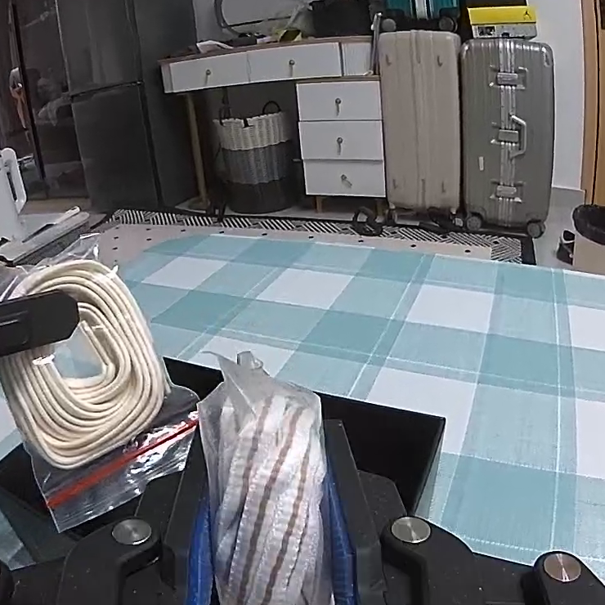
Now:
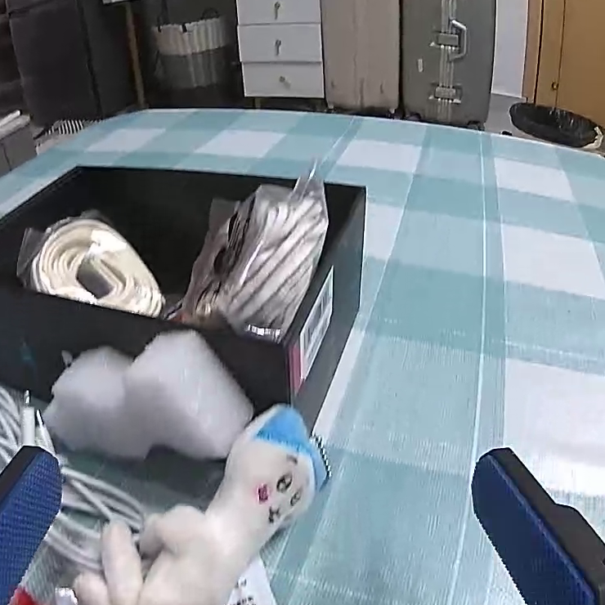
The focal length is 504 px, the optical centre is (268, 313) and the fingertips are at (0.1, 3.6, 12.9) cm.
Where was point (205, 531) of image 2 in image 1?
out of view
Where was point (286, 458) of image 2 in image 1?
out of view
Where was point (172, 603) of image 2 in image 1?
out of view
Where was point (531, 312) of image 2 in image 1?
[601, 513]
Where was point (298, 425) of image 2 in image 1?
out of view
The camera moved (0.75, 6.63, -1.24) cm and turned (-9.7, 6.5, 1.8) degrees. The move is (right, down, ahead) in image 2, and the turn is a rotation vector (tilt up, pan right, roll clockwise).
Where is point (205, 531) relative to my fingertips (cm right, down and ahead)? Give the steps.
Same point in image 1: out of view, so can't triangulate
Depth by eye ≈ 13.4 cm
Right of the camera ≈ -1.8 cm
Down from the camera ≈ 6.3 cm
Offset = (right, down, depth) − fingertips = (-1.8, 6.3, 13.4) − (0.1, 3.6, 12.9) = (-1.9, 2.7, 0.5) cm
Would closing now pinch that exact spot? no
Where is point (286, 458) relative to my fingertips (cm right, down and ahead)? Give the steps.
Same point in image 1: out of view, so can't triangulate
Depth by eye ≈ 14.6 cm
Right of the camera = (x − centre x) × depth / focal length = (286 − 268) × 14.6 / 504 = 0.5 cm
Down from the camera = (y − centre y) × depth / focal length = (458 − 313) × 14.6 / 504 = 4.2 cm
Offset = (right, down, depth) − fingertips = (0.5, 4.2, 14.6) − (0.1, 3.6, 12.9) = (0.4, 0.6, 1.7) cm
Would closing now pinch that exact spot? maybe
